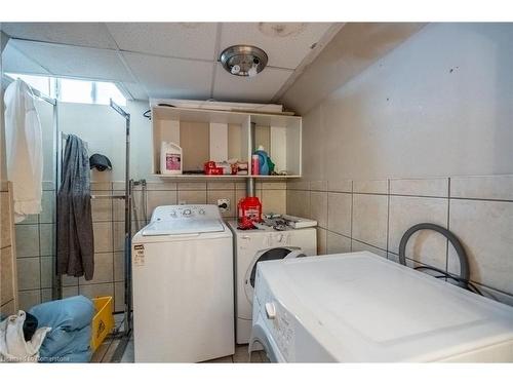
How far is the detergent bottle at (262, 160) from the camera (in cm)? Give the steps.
Endpoints: (259, 146), (266, 175)
Physical size ~ 27.8 cm
Size in the image = sqrt((266 - 259)**2 + (175 - 146)**2) = 30 px
Focal length ~ 210 px
Depth = focal length * physical size / size in the image = 210 * 27.8 / 30 = 194.6 cm
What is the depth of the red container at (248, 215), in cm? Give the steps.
Endpoints: (248, 196), (248, 229)
Physical size ~ 27.1 cm
Size in the image = 229 - 196 = 33 px
Depth = focal length * physical size / size in the image = 210 * 27.1 / 33 = 172.5 cm
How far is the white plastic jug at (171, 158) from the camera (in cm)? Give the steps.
Endpoints: (171, 141), (171, 174)
Physical size ~ 26.8 cm
Size in the image = 174 - 141 = 33 px
Depth = focal length * physical size / size in the image = 210 * 26.8 / 33 = 170.5 cm
